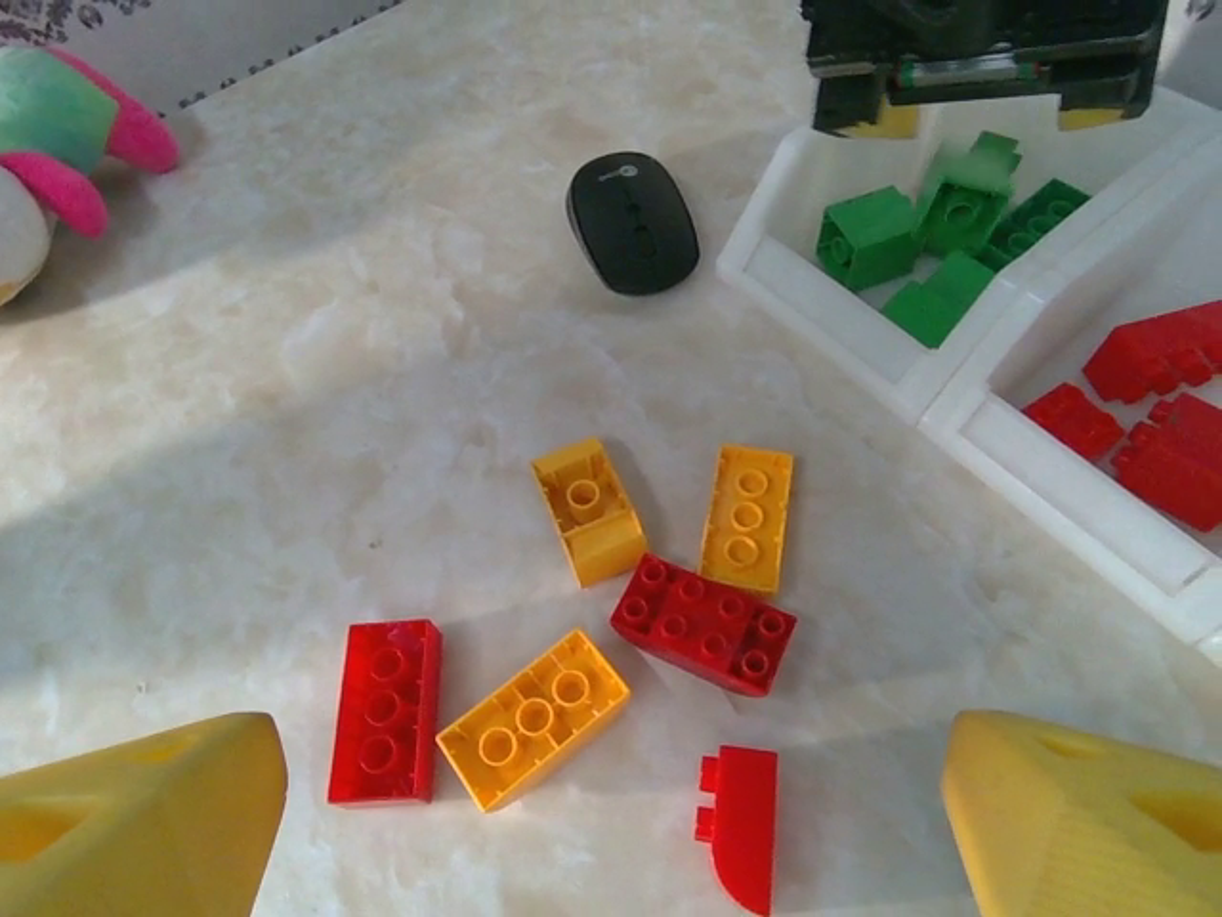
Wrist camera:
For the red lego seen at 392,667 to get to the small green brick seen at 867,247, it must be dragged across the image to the right.
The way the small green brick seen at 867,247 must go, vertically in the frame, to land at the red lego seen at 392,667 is down.
